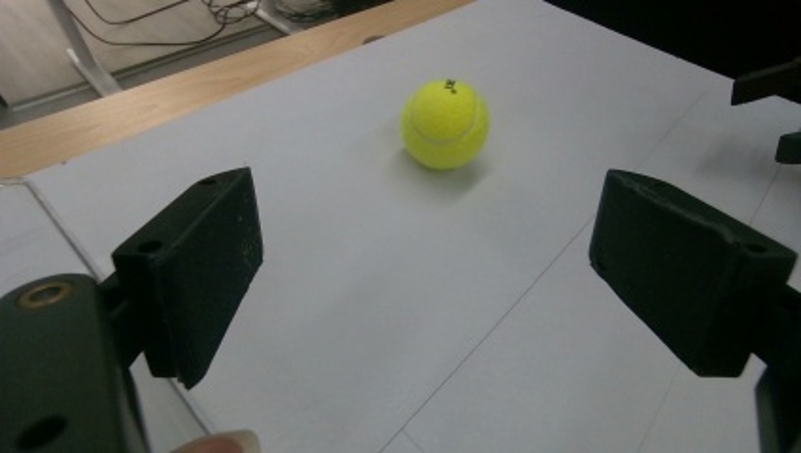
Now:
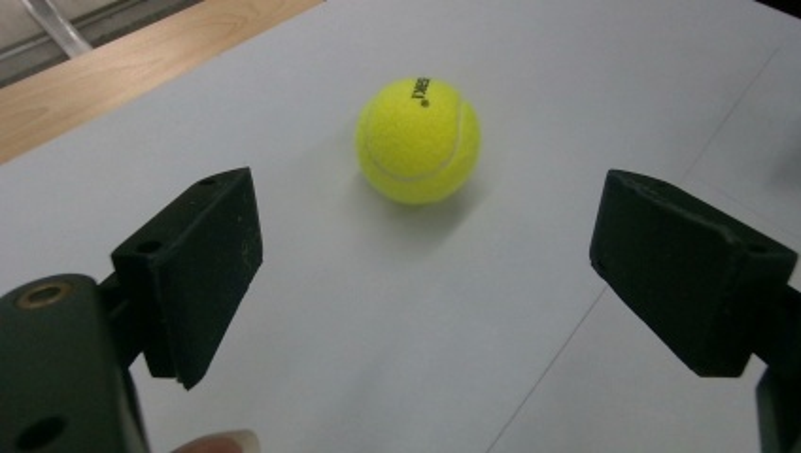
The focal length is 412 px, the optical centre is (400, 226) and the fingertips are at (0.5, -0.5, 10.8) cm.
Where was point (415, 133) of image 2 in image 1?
[447, 109]
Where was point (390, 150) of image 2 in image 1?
[429, 121]
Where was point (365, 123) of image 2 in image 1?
[411, 105]
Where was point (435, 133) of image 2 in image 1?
[460, 110]
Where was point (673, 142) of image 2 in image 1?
[631, 144]
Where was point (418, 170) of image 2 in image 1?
[448, 135]
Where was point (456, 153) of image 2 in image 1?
[474, 126]
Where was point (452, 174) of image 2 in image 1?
[471, 141]
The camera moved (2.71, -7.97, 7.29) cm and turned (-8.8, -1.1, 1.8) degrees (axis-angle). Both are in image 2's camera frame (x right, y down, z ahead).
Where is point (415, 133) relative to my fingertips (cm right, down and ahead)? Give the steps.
Match in image 1: (447, 109)
Lens distortion: small
With the camera's turn undone = (447, 109) rotated by (8.8, 1.1, -1.8) degrees = (453, 35)
Disparity in y = 35 − 133 = -98 px
Pixels from centre = 35 − 226 = -191 px
Depth = (focal length × move down − pixels from centre × move ahead) ÷ disparity = (412 × (-7.97) − (-191) × 7.29) ÷ (-98) = (-3283.64 − (-1392.39)) ÷ (-98) = -1891.25 ÷ (-98) = 19.3 cm
Right of the camera = (x − centre x) × depth ÷ focal length = (415 − 400) × 19.3 ÷ 412 = 0.7 cm
Down from the camera = (y − centre y) × depth ÷ focal length = (133 − 226) × 19.3 ÷ 412 = -4.4 cm
Offset = (right, down, depth) − fingertips = (0.7, -4.4, 19.3) − (0.5, -0.5, 10.8) = (0.2, -3.9, 8.5) cm
Between the fingers? no
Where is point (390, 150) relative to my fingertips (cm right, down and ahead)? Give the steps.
Match in image 1: (429, 121)
Lens distortion: small
With the camera's turn undone = (429, 121) rotated by (8.8, 1.1, -1.8) degrees = (434, 49)
Disparity in y = 49 − 150 = -101 px
Pixels from centre = 49 − 226 = -177 px
Depth = (focal length × move down − pixels from centre × move ahead) ÷ disparity = (412 × (-7.97) − (-177) × 7.29) ÷ (-101) = (-3283.64 − (-1290.33)) ÷ (-101) = -1993.31 ÷ (-101) = 19.7 cm
Right of the camera = (x − centre x) × depth ÷ focal length = (390 − 400) × 19.7 ÷ 412 = -0.5 cm
Down from the camera = (y − centre y) × depth ÷ focal length = (150 − 226) × 19.7 ÷ 412 = -3.6 cm
Offset = (right, down, depth) − fingertips = (-0.5, -3.6, 19.7) − (0.5, -0.5, 10.8) = (-1.0, -3.1, 8.9) cm
Between the fingers? no
